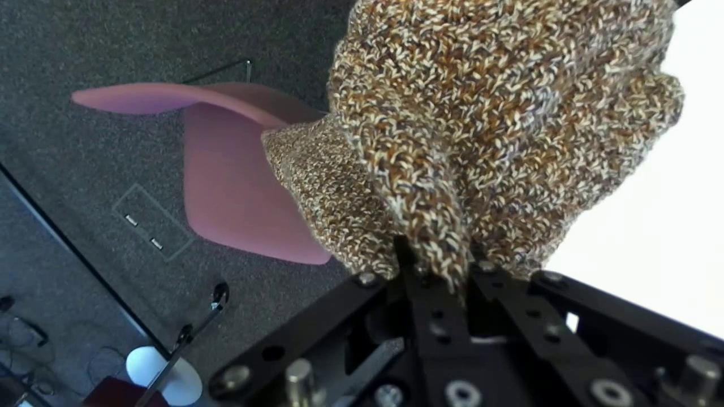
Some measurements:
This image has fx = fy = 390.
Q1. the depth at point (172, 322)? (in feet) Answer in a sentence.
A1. The estimated depth of point (172, 322) from the camera is 6.3 ft.

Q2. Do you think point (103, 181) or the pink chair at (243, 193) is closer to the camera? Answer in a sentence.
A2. Of point (103, 181) and the pink chair at (243, 193), the camera is closer to the pink chair at (243, 193).

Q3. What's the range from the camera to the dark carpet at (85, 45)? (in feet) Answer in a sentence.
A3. The dark carpet at (85, 45) has a depth from the camera of 4.6 ft.

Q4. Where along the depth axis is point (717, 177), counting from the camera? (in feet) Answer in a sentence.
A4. In this image, the depth of point (717, 177) is roughly 1.6 ft.

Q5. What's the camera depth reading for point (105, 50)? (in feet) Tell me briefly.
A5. The camera sees point (105, 50) at a depth of 4.6 ft.

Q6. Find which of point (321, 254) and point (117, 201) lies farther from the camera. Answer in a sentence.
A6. Of point (321, 254) and point (117, 201), the more remote from the camera is point (117, 201).

